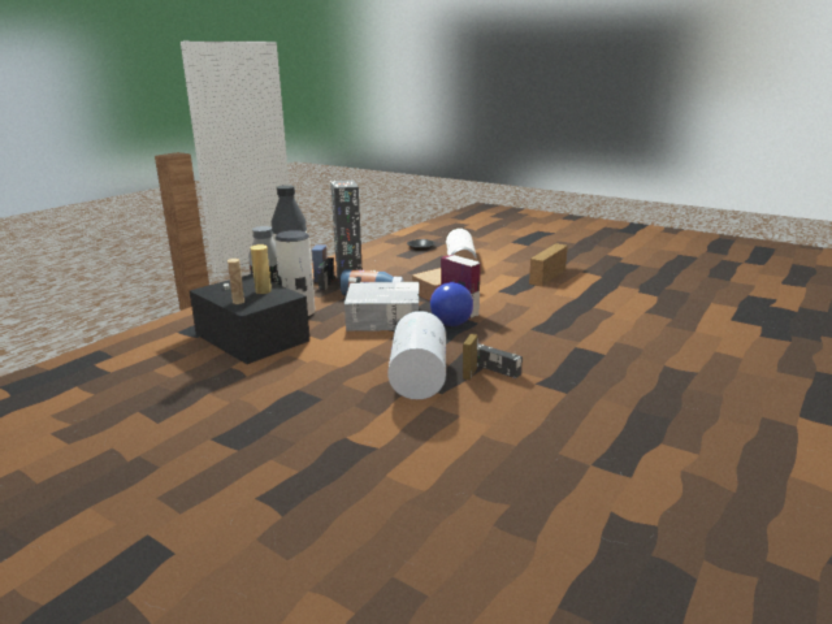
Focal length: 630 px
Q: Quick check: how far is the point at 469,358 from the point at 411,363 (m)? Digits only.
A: 0.089
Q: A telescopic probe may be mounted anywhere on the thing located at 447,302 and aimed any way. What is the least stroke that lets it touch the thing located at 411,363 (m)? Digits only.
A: 0.041
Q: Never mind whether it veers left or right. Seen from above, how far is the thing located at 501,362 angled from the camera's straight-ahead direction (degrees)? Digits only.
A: 51
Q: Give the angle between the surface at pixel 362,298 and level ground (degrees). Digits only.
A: 2
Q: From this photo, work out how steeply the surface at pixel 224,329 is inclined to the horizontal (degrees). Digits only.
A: 90
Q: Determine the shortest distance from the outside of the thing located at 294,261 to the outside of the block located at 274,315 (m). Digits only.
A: 0.023
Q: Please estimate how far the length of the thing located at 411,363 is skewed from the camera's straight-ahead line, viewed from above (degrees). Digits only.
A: 3
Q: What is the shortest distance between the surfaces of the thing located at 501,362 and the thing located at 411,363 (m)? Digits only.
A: 0.031
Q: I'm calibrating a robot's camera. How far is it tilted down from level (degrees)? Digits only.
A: 22
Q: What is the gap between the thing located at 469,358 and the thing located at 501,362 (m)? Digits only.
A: 0.007
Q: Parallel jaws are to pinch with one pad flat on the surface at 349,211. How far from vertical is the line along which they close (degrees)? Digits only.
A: 90
